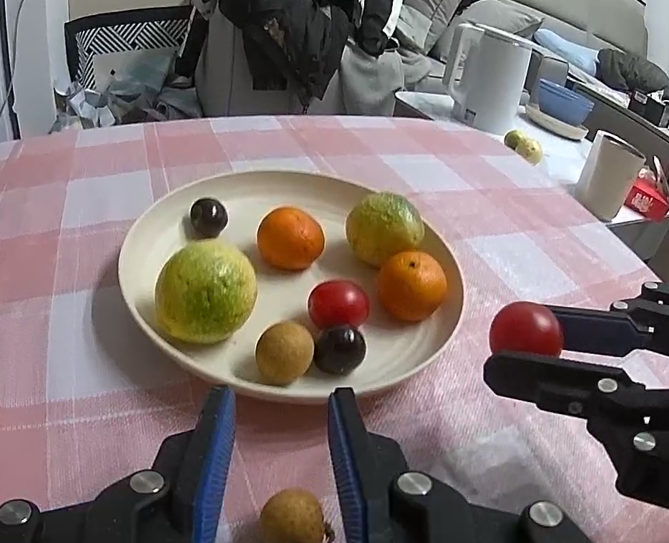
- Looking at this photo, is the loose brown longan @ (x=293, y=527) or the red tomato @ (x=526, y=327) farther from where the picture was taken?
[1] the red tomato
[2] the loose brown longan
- [1] the red tomato
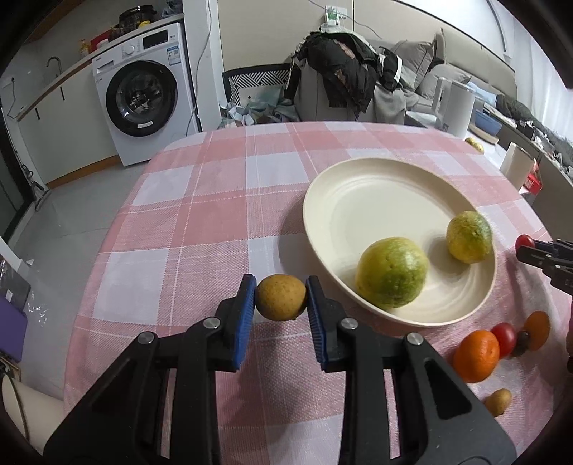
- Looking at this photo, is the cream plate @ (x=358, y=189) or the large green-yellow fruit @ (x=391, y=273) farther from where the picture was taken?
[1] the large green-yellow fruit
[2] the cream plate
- [2] the cream plate
